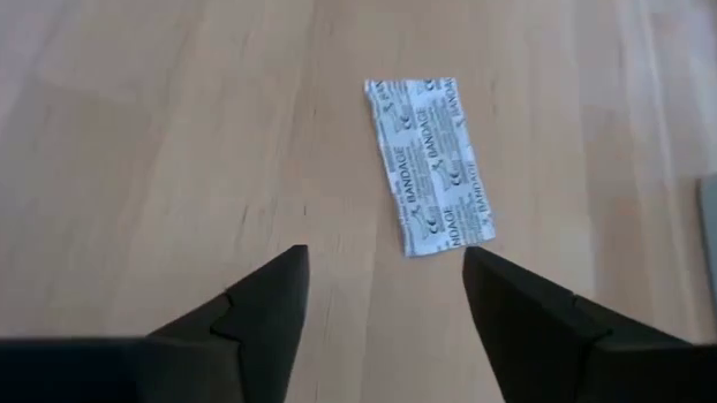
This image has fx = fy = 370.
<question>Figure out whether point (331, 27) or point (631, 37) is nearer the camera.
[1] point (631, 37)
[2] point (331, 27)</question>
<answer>[2]</answer>
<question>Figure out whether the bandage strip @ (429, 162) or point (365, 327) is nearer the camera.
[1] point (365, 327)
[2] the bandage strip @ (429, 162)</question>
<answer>[1]</answer>
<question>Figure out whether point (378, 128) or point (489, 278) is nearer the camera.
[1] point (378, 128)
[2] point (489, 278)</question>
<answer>[2]</answer>
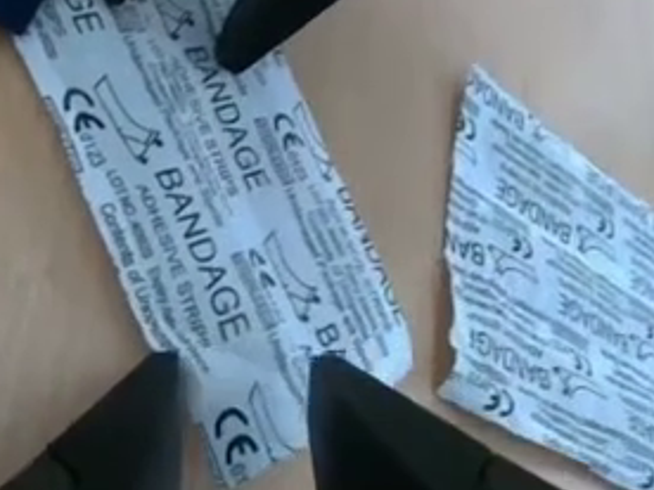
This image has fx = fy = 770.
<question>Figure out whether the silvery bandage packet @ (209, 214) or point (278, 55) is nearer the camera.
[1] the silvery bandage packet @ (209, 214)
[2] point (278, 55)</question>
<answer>[1]</answer>
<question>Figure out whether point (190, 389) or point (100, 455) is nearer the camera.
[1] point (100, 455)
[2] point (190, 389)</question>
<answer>[1]</answer>
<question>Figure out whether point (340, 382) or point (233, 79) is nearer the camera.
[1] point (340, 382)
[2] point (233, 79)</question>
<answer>[1]</answer>
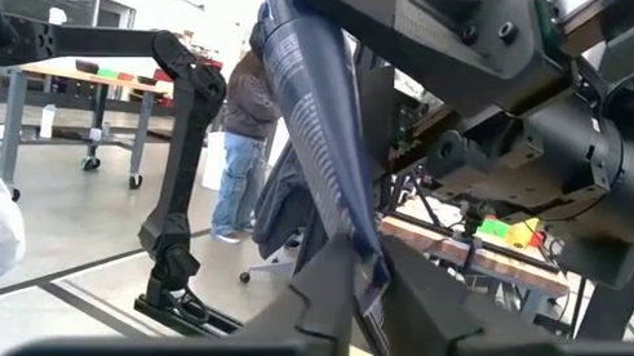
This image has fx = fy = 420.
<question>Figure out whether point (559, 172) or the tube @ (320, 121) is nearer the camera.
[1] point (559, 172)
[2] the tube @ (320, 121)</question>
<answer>[2]</answer>
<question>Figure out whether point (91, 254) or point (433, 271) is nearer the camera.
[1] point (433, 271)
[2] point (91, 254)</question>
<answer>[1]</answer>
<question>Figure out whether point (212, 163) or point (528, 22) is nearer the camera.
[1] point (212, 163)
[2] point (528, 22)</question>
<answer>[2]</answer>
